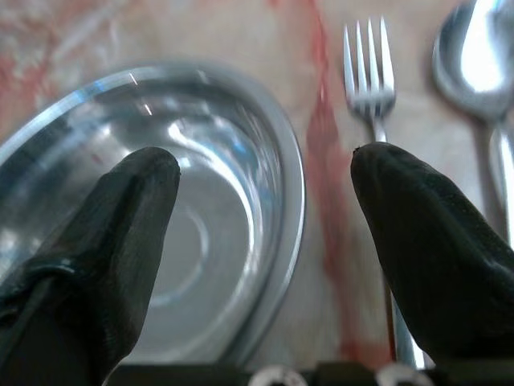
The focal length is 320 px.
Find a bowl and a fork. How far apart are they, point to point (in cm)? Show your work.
Bowl: at (236, 225), depth ≈ 14.1 cm
Fork: at (372, 102), depth ≈ 15.3 cm
Offset in the image plane ≈ 8.6 cm
Depth offset = 15.3 − 14.1 = 1.2 cm
Total distance = √(offset in the image plane² + depth offset²) = √(8.6² + 1.2²) = 8.7 cm
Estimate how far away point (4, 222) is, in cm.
15.8
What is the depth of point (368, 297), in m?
0.115
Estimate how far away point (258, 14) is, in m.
0.225
